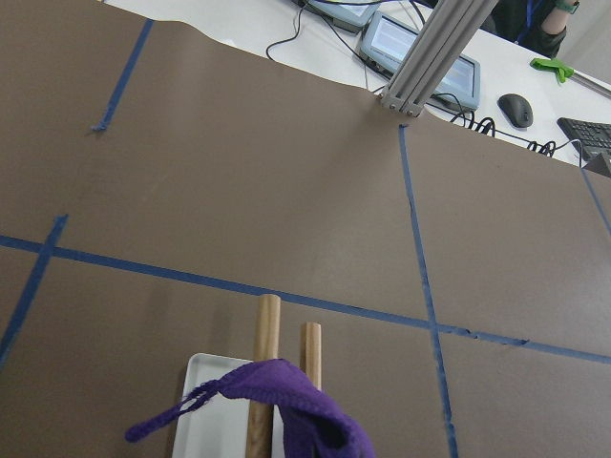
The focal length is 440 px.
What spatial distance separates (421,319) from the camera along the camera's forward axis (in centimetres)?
50.7

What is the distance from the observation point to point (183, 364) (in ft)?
1.270

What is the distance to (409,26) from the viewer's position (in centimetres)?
109.7

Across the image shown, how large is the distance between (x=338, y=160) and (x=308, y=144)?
1.82 inches

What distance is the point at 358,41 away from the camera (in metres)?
1.027

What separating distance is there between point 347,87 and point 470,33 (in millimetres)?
195

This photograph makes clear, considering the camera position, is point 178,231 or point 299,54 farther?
point 299,54

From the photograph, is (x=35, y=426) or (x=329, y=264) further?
(x=329, y=264)

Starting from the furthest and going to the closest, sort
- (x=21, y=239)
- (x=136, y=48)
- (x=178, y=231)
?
(x=136, y=48) → (x=178, y=231) → (x=21, y=239)

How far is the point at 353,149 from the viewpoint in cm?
63.7

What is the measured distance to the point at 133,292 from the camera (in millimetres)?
407

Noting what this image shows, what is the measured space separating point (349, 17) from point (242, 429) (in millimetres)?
942

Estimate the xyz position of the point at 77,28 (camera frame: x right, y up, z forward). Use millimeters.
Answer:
(-297, 265, 575)

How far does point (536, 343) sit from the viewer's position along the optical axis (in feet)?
1.800

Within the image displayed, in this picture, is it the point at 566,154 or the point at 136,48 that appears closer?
the point at 136,48

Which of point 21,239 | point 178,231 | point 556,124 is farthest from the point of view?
point 556,124

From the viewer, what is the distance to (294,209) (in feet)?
1.750

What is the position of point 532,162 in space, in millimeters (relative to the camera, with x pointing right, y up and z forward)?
(406, 124, 797)

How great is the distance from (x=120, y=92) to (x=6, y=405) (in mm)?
368

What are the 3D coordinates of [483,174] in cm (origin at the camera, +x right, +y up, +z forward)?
(28.8, 9.3, 72.0)

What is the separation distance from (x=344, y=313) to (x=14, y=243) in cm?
32.0

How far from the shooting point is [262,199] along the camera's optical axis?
0.523 m

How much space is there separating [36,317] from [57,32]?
0.386 m
